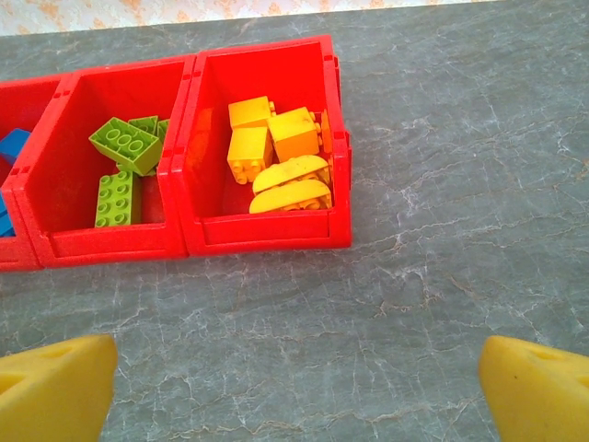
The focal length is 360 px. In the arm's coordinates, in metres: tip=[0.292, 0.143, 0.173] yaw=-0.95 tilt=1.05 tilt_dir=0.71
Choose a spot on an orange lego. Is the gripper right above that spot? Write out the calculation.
Orange lego: at (250, 147)
Going straight down, the gripper lands at: (341, 414)
Gap right in the image ≈ -0.061 m
Gap up in the image ≈ 0.201 m
Image right, in the arm's axes = (cos(yaw), sin(yaw)) = (cos(-0.95), sin(-0.95)) = (0.582, -0.813)
Image up, in the arm's axes = (-sin(yaw), cos(yaw)) = (0.813, 0.582)
Move = gap right · image right + gap up · image up = -0.061 · (0.582, -0.813) + 0.201 · (0.813, 0.582) = (0.128, 0.167) m
New position = tip + move = (0.292, 0.143) + (0.128, 0.167) = (0.420, 0.310) m
Length of the move = √(0.128² + 0.167²) = 0.210 m
Lined up (within 0.02 m)? 0.210 ≥ 0.02, so no
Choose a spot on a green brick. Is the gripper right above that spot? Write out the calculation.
Green brick: at (148, 123)
Going straight down, the gripper lands at: (341, 414)
Gap right in the image ≈ -0.174 m
Gap up in the image ≈ 0.259 m
Image right, in the arm's axes = (cos(yaw), sin(yaw)) = (cos(-0.95), sin(-0.95)) = (0.582, -0.813)
Image up, in the arm's axes = (-sin(yaw), cos(yaw)) = (0.813, 0.582)
Move = gap right · image right + gap up · image up = -0.174 · (0.582, -0.813) + 0.259 · (0.813, 0.582) = (0.109, 0.292) m
New position = tip + move = (0.292, 0.143) + (0.109, 0.292) = (0.401, 0.435) m
Length of the move = √(0.109² + 0.292²) = 0.312 m
Lined up (within 0.02 m)? 0.312 ≥ 0.02, so no
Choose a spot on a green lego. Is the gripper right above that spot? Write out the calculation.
Green lego: at (120, 191)
Going straight down, the gripper lands at: (341, 414)
Gap right in the image ≈ -0.182 m
Gap up in the image ≈ 0.176 m
Image right, in the arm's axes = (cos(yaw), sin(yaw)) = (cos(-0.95), sin(-0.95)) = (0.582, -0.813)
Image up, in the arm's axes = (-sin(yaw), cos(yaw)) = (0.813, 0.582)
Move = gap right · image right + gap up · image up = -0.182 · (0.582, -0.813) + 0.176 · (0.813, 0.582) = (0.037, 0.250) m
New position = tip + move = (0.292, 0.143) + (0.037, 0.250) = (0.329, 0.393) m
Length of the move = √(0.037² + 0.250²) = 0.253 m
Lined up (within 0.02 m)? 0.253 ≥ 0.02, so no
